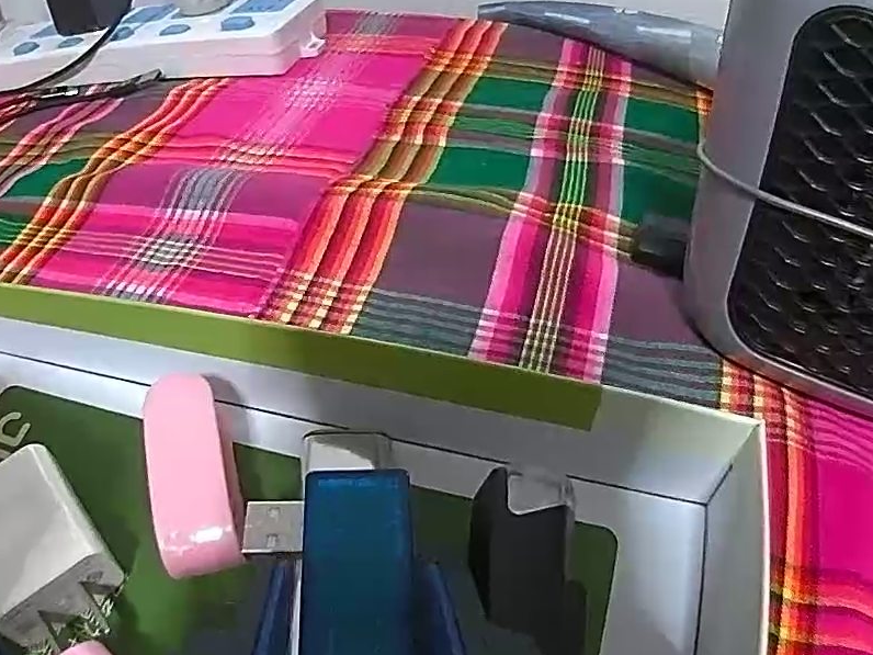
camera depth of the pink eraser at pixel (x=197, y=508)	14 centimeters
